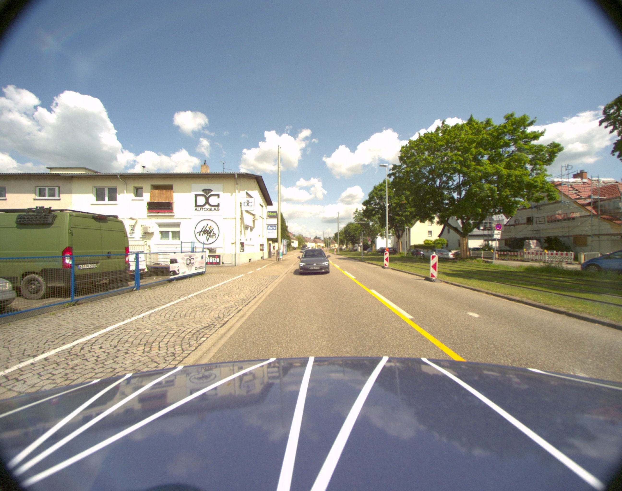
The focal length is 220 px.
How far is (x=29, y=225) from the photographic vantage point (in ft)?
19.7

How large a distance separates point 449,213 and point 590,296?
575 inches

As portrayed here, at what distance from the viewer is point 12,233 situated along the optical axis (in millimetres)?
6071

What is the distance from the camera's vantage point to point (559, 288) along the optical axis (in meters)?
8.71

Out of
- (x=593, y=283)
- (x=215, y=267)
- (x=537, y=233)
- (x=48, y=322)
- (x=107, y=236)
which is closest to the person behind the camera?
(x=48, y=322)

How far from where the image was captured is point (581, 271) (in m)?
12.1

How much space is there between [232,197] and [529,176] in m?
25.7

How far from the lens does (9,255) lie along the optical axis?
5999 millimetres

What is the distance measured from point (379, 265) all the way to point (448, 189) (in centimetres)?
1592

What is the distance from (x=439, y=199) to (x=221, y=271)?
68.0ft

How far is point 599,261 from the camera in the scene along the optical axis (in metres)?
11.8

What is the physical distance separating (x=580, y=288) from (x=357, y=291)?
920cm

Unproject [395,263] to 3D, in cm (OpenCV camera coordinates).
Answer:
(817, 155, 2145)

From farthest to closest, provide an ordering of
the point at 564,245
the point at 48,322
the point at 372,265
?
1. the point at 564,245
2. the point at 372,265
3. the point at 48,322

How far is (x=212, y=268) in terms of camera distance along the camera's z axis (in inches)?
662

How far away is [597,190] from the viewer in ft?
81.8

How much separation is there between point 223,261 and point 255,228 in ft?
18.5

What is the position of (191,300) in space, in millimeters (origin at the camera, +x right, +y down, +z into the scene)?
(-3729, 1613, 6741)

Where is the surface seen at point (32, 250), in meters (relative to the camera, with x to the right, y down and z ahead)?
(-7.68, 0.07, 6.00)

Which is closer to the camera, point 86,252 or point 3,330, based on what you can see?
point 3,330

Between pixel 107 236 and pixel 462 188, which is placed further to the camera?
pixel 462 188

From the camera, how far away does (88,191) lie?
56.7 feet

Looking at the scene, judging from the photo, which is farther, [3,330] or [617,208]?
[617,208]
